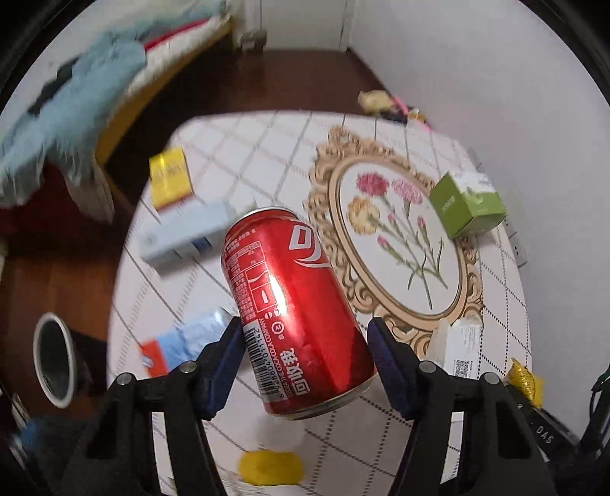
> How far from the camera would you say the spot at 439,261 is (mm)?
about 251 millimeters
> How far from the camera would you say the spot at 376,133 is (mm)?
about 340 millimeters
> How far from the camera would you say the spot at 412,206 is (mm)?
about 281 millimeters
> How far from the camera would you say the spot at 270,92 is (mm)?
about 1123 millimeters
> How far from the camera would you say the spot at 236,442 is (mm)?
about 161 millimeters
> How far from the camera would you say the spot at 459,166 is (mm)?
about 333 millimeters
